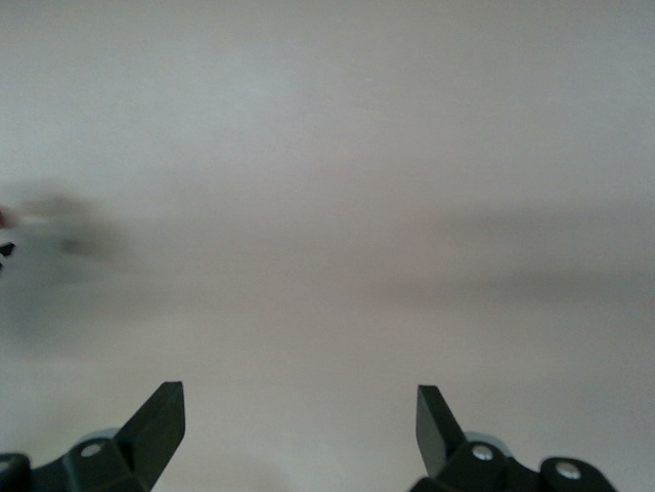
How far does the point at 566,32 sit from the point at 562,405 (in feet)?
1.51

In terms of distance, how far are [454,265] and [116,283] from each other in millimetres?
485

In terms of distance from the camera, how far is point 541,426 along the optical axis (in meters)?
0.54

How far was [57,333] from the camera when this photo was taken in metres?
0.62

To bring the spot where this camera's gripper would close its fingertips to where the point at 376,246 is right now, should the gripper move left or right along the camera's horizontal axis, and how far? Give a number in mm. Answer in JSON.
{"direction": "right", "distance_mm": 70}

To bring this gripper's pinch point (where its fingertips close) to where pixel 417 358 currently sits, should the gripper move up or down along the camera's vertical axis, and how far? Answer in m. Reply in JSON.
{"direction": "down", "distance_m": 0.092}

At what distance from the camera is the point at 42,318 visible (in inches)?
24.45

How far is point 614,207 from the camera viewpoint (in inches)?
18.04

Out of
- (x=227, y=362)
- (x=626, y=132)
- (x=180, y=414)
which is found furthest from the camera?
(x=227, y=362)

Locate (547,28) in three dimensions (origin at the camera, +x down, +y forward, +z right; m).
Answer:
(-0.236, 0.423, 0.234)

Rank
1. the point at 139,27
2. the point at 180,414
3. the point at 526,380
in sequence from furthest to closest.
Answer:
1. the point at 526,380
2. the point at 139,27
3. the point at 180,414

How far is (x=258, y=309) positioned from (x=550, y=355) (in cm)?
39.6

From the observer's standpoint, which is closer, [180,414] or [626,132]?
[180,414]

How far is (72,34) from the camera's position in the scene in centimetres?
50.1

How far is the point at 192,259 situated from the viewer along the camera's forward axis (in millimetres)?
557

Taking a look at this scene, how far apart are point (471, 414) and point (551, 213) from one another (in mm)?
294

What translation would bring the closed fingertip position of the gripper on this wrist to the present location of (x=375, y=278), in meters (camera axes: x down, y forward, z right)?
(-0.019, 0.360, 0.070)

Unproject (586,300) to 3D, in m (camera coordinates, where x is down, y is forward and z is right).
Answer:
(0.066, 0.490, 0.320)

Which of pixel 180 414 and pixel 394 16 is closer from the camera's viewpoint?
pixel 180 414

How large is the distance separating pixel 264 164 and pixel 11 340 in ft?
1.72

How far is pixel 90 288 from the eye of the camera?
0.59 m

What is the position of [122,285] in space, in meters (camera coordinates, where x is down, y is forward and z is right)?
(0.056, 0.584, -0.308)

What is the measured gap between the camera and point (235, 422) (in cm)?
61.5

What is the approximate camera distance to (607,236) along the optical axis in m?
0.47

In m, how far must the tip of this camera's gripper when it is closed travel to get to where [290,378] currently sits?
0.44

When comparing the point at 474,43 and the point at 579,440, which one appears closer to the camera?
the point at 474,43

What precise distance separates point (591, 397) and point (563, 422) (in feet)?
0.17
